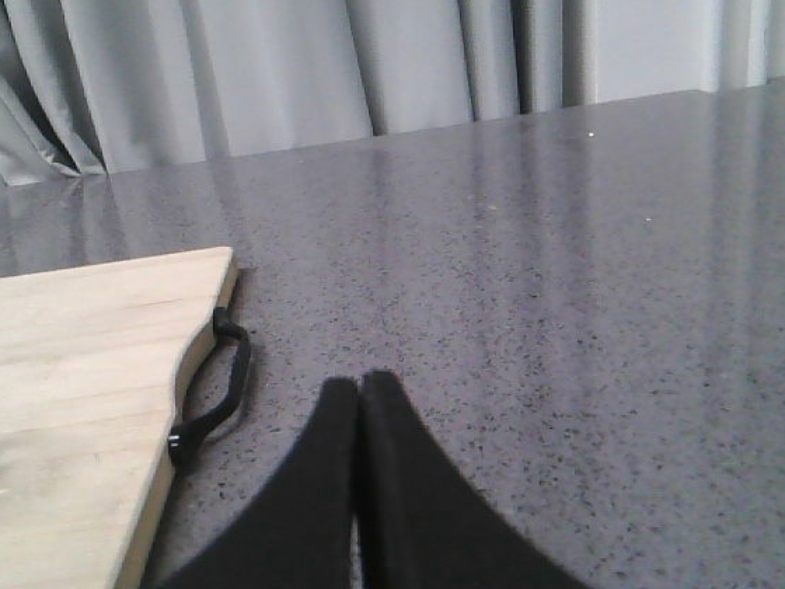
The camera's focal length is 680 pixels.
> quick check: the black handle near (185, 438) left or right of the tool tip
My answer: left.
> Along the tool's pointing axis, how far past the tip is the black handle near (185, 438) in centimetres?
The black handle near (185, 438) is 12.0 cm ahead.
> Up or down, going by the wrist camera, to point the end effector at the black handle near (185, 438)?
The answer is down.
